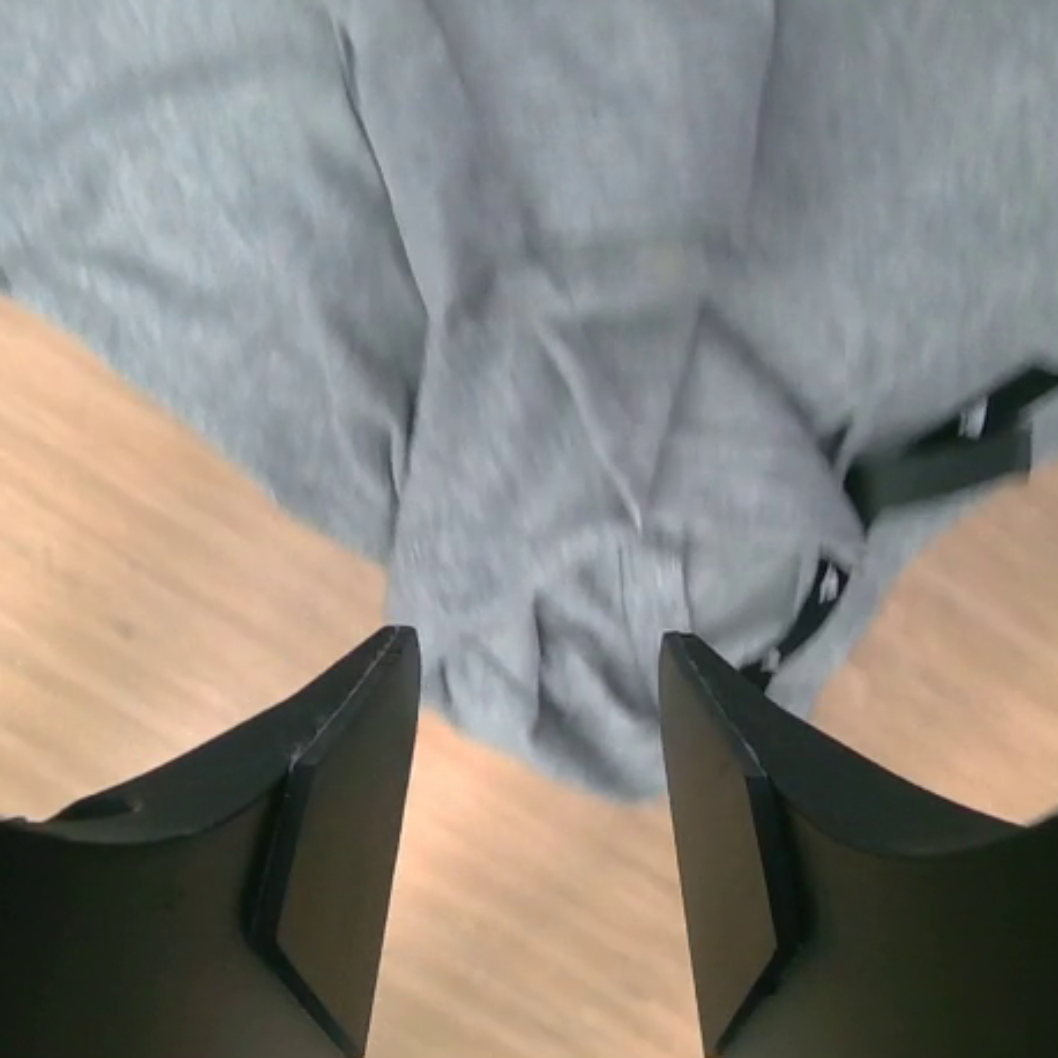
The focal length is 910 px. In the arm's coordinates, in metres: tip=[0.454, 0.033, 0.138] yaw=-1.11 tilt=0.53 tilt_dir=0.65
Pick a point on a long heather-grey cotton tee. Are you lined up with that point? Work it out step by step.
Long heather-grey cotton tee: pixel (555, 282)
Where the gripper would land: (581, 475)
Gap right in the image: about -0.006 m
Gap up in the image: about 0.050 m
Image right, in the arm's axes = (cos(yaw), sin(yaw)) = (cos(-1.11), sin(-1.11)) = (0.445, -0.896)
Image up, in the arm's axes = (-sin(yaw), cos(yaw)) = (0.896, 0.445)
Move = gap right * image right + gap up * image up = -0.006 * (0.445, -0.896) + 0.050 * (0.896, 0.445) = (0.042, 0.028) m
New position = tip + move = (0.454, 0.033) + (0.042, 0.028) = (0.496, 0.061) m
Distance to move = sqrt(0.042^2 + 0.028^2) = 0.050 m
Lined up (within 0.02 m)? 0.050 >= 0.02, so no
